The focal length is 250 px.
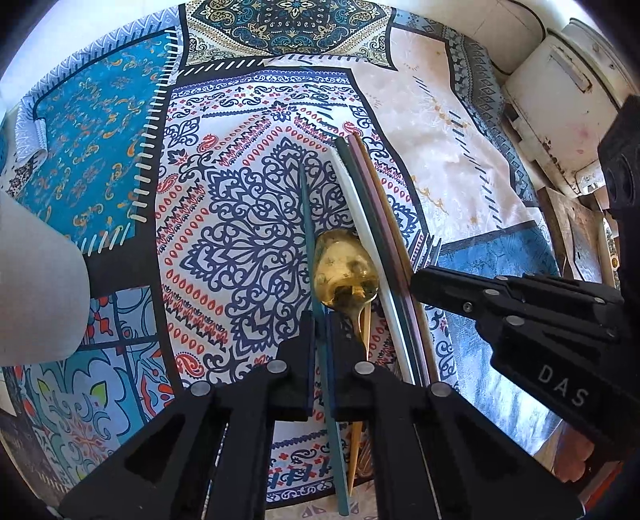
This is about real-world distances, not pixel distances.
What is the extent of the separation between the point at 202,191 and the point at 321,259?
83 millimetres

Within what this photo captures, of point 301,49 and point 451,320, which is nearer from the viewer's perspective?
point 451,320

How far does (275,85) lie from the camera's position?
6.74 inches

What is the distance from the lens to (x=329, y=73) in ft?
0.619

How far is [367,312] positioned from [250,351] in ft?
0.217

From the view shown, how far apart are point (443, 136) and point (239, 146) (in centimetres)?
18.7

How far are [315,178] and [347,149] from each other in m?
0.028

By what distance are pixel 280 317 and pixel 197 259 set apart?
5.6cm

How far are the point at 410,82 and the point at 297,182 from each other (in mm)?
210

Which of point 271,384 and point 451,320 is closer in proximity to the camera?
point 271,384

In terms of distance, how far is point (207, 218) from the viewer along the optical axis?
13.1 centimetres

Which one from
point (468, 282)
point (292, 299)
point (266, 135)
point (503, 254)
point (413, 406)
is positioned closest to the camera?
point (413, 406)

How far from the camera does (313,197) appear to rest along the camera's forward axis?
14.9cm

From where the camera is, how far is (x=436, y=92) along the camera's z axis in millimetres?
230

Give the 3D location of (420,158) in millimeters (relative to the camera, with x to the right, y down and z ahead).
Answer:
(82, -81, 178)

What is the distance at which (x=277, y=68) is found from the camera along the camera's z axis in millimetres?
174

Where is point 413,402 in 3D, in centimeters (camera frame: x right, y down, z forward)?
(2.9, 4.6, 6.4)

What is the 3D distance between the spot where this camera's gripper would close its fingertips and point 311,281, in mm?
23

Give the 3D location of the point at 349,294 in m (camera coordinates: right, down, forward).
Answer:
(0.015, 0.019, 0.128)

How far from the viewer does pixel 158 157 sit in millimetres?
132

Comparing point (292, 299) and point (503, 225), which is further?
point (503, 225)

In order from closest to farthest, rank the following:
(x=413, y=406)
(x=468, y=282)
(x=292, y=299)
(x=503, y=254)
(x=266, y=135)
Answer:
1. (x=413, y=406)
2. (x=468, y=282)
3. (x=292, y=299)
4. (x=266, y=135)
5. (x=503, y=254)

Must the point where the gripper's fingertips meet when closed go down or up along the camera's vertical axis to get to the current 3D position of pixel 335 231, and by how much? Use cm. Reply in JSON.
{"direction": "up", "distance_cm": 5.0}

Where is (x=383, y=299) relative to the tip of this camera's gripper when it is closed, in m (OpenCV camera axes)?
(0.035, -0.012, 0.000)

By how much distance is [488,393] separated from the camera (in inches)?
5.55

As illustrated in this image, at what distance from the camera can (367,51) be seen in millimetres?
218

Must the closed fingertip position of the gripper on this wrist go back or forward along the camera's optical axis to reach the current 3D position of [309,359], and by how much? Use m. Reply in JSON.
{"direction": "back", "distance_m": 0.045}
